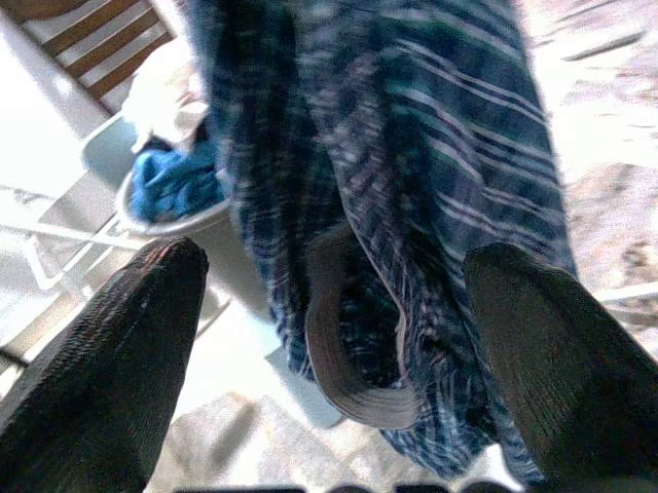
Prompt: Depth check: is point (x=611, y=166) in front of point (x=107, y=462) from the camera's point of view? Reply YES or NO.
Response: NO

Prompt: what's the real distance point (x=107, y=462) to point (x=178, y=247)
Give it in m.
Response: 0.044

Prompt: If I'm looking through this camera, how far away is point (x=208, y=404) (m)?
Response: 1.055

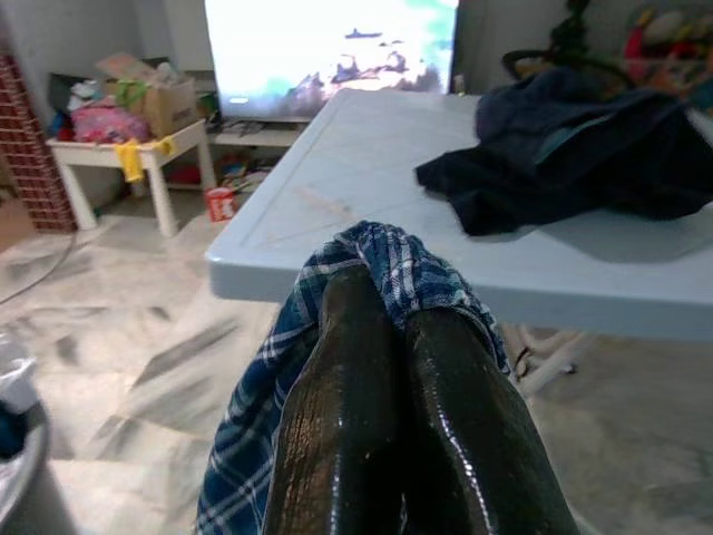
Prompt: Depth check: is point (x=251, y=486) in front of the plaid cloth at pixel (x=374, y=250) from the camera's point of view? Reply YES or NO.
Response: NO

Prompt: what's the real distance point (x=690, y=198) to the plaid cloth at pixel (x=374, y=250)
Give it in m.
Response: 0.510

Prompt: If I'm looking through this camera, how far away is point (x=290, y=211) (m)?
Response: 0.496

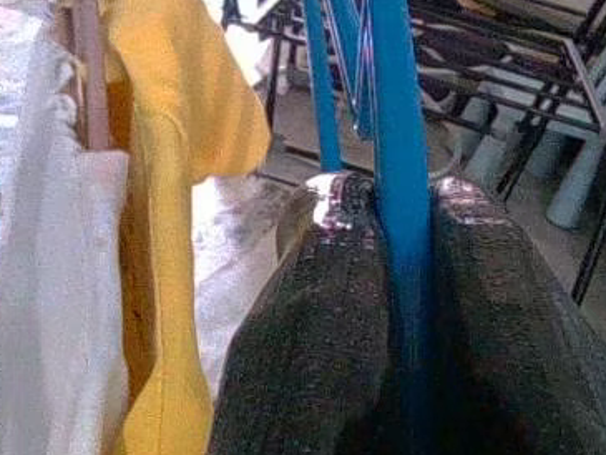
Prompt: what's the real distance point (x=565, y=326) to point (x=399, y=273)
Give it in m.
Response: 0.018

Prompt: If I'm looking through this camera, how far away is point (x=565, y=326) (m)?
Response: 0.065

